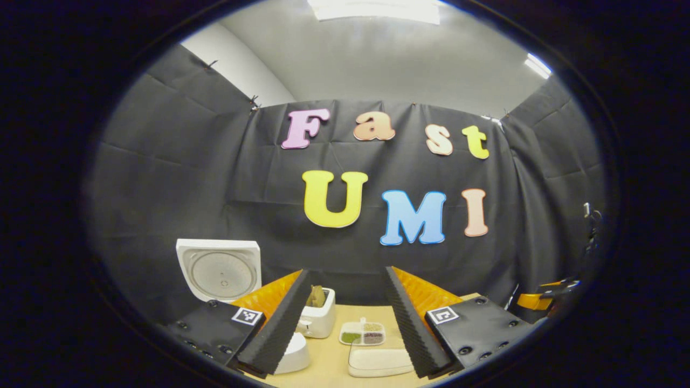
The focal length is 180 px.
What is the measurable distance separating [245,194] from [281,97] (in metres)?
1.964

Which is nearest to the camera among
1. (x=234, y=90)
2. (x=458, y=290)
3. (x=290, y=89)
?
(x=458, y=290)

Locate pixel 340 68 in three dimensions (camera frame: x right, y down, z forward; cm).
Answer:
(-8.5, -198.4, 171.4)

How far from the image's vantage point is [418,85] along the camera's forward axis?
1.801 m

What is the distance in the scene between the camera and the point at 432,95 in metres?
1.889

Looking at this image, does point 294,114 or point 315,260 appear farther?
point 294,114

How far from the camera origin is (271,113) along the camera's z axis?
1.080 metres

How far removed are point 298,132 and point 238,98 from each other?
630 mm

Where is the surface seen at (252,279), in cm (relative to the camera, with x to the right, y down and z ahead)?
(-30.9, 30.5, 43.9)

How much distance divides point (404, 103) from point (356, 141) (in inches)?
19.97

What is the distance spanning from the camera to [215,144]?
0.792 meters

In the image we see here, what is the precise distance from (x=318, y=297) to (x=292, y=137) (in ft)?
3.347

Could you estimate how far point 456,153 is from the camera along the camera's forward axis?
2.937 feet

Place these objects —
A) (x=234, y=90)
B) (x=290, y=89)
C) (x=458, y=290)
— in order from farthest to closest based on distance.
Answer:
(x=290, y=89), (x=234, y=90), (x=458, y=290)

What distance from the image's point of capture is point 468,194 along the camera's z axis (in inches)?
33.04

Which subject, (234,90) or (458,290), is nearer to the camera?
(458,290)

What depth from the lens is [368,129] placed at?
988 millimetres

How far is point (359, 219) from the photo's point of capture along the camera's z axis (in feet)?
2.948

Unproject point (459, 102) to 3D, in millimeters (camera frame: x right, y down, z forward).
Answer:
(1727, -1641, 1817)

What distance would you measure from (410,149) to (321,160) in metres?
0.532

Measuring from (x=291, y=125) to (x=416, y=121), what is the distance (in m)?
0.840

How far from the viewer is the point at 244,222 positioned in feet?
2.999
